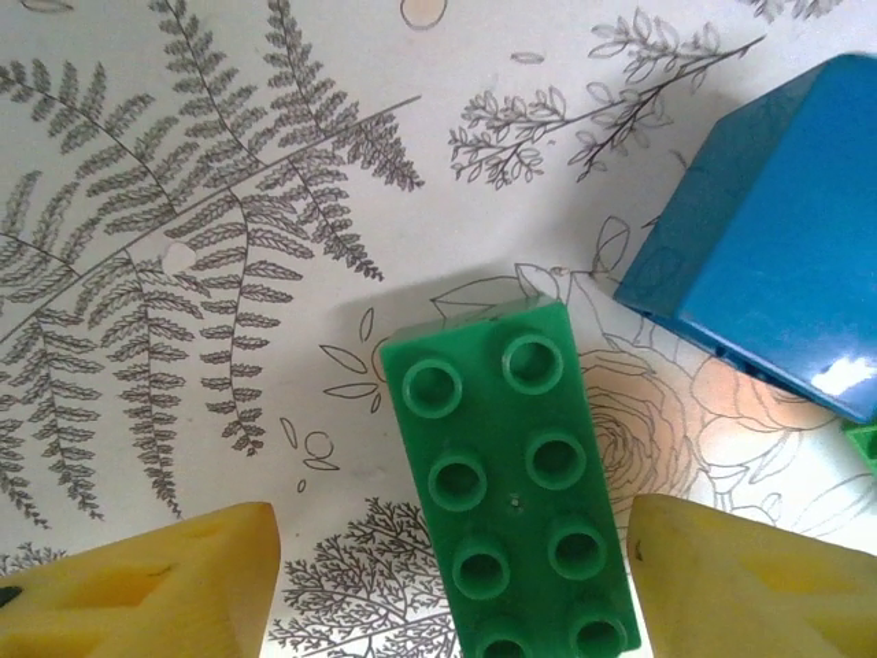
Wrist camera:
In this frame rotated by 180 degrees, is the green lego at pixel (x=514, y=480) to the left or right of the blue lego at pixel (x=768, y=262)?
Right
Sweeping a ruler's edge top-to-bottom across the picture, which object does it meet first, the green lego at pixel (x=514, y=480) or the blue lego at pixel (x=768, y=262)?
The blue lego
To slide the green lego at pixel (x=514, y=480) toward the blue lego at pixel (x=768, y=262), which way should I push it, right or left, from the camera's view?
Right
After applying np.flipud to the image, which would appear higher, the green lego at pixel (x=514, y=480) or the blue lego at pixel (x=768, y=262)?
The green lego
